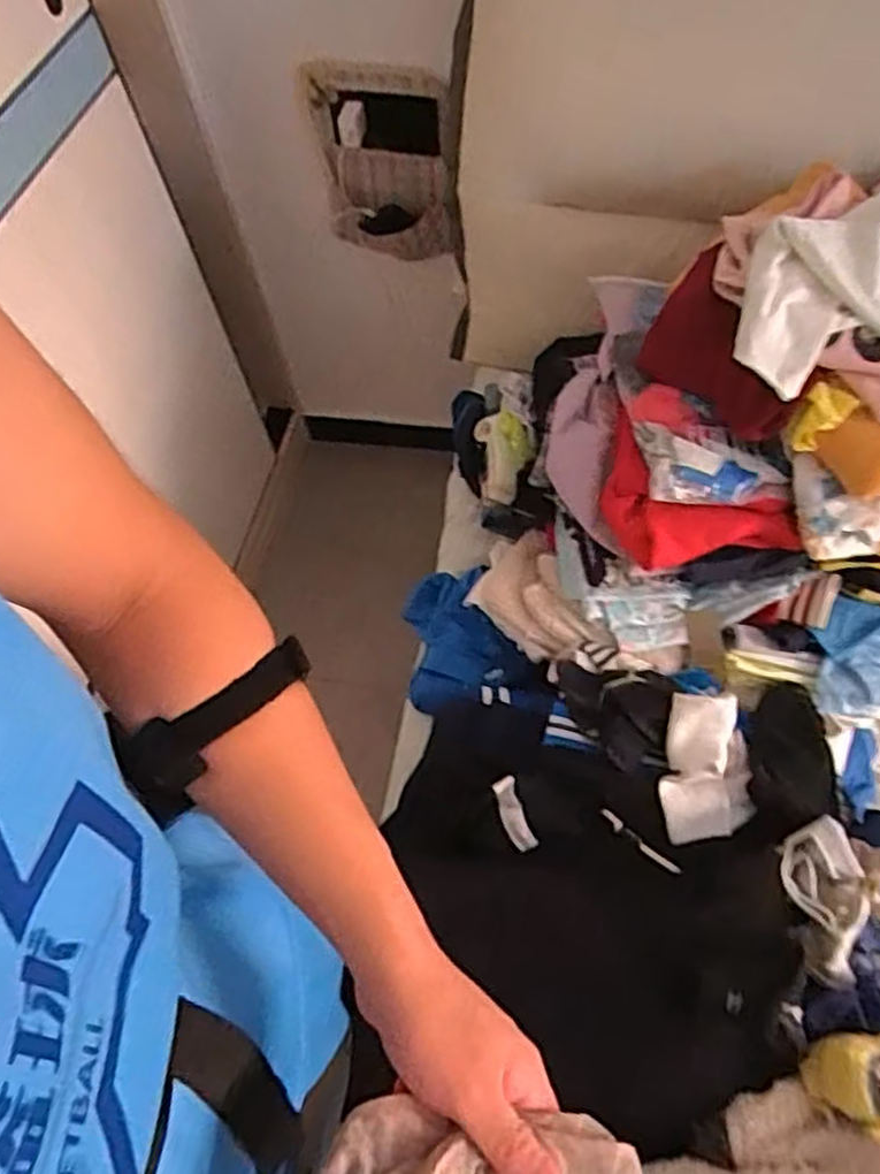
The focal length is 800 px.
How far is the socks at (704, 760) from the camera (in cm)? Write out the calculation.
Edges: (694, 694), (709, 839)
Physical span ≈ 14.6 cm
Span in pixels = √((709 - 694)² + (839 - 694)²) = 146 px
Distance from the camera = focal length · physical span / span in pixels = 800 · 14.6 / 146 = 80.0 cm
